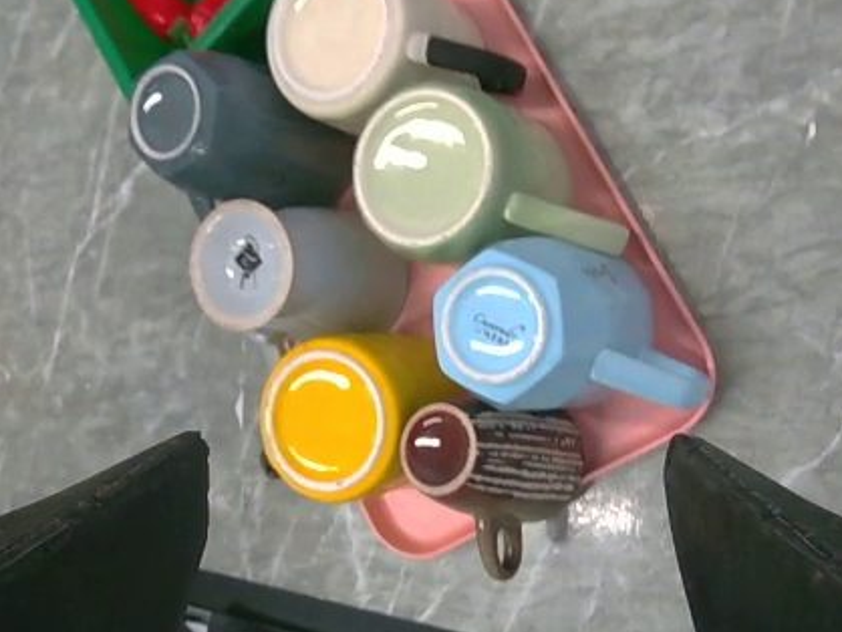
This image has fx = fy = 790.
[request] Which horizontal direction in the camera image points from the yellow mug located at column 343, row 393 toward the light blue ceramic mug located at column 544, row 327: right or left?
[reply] right
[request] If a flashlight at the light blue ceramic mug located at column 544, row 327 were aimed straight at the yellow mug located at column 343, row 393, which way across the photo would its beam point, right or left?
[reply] left
